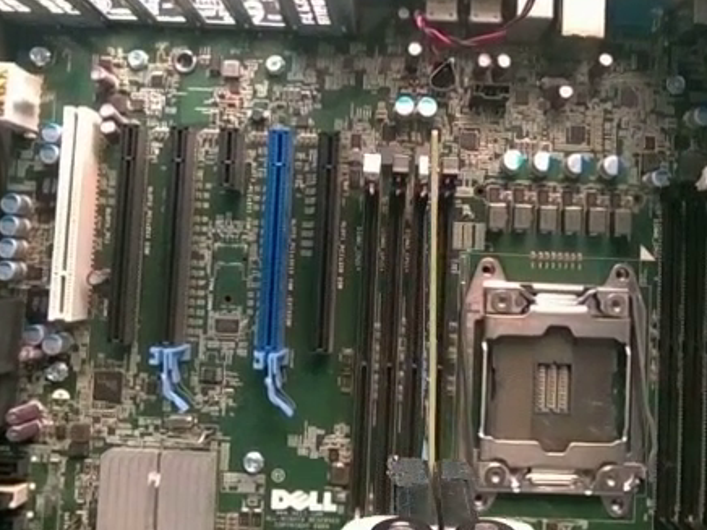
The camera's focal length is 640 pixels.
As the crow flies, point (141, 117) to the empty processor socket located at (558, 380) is 21 centimetres.
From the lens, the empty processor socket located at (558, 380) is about 26 centimetres away.
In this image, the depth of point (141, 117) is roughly 27 centimetres.
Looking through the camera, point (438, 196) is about 26 centimetres away.
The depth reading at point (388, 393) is 26 centimetres.
